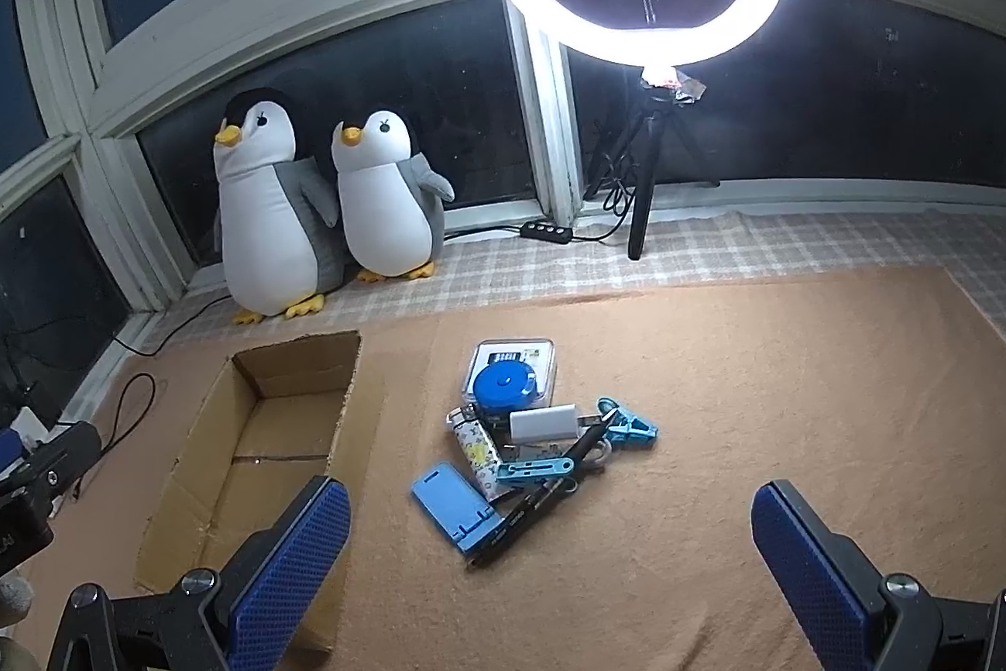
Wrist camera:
In the frame, the cardboard box at [290, 411] relative to the blue round tape measure is on the left.
Left/right direction to push the cardboard box at [290, 411] to the teal clip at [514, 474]: right.
